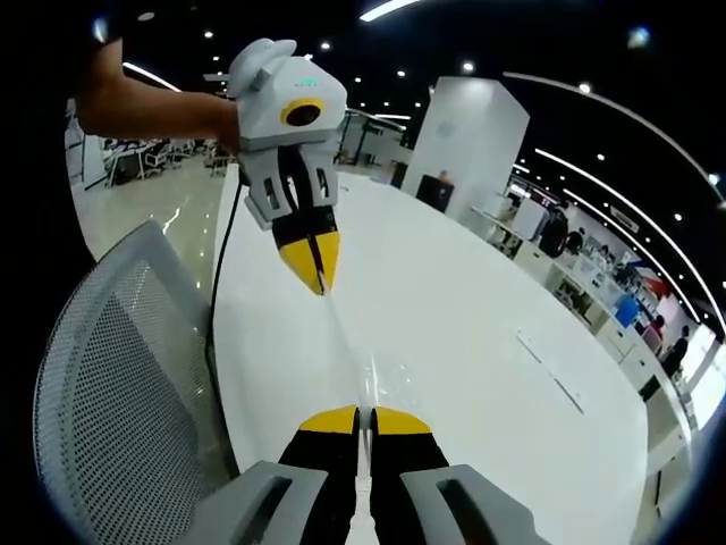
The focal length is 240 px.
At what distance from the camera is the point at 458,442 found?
0.239 m

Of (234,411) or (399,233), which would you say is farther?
(399,233)

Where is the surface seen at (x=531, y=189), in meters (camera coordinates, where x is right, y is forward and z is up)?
(3.464, 3.740, 2.134)

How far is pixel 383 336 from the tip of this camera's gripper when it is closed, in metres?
0.238

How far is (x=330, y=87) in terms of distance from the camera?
0.115 m

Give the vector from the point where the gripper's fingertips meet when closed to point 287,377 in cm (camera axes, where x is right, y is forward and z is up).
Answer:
(-10.1, 13.2, -4.5)

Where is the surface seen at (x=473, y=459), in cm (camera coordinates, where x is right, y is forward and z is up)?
(13.5, 22.0, -20.5)

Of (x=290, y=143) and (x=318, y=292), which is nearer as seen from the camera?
(x=290, y=143)

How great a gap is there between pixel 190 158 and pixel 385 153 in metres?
4.730

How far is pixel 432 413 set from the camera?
0.885 feet

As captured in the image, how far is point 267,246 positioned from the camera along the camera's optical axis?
1.584 ft

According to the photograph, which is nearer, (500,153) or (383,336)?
(383,336)

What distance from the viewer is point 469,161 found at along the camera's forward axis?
2.268 m

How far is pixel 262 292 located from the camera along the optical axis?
1.196 feet

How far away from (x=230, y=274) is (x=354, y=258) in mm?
277

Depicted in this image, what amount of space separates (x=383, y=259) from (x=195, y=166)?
5582 mm

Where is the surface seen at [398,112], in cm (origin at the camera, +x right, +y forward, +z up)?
(76.4, 414.3, 391.8)

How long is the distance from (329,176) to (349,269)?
32.4 centimetres

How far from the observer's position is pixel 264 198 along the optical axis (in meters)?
0.164

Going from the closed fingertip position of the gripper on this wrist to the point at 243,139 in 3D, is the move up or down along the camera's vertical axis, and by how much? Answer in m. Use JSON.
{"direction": "up", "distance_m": 0.165}

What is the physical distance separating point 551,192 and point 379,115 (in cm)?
425.9

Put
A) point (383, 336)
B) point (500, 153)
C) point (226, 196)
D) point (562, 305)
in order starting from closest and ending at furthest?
point (383, 336), point (226, 196), point (562, 305), point (500, 153)

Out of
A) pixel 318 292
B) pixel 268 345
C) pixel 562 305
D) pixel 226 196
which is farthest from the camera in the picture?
pixel 562 305

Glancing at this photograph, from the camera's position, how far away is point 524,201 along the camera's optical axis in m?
1.883

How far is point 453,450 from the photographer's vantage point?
0.229 metres

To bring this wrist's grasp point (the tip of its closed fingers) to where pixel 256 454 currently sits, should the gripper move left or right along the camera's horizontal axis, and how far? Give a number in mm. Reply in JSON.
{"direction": "left", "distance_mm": 113}

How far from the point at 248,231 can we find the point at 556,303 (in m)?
1.149
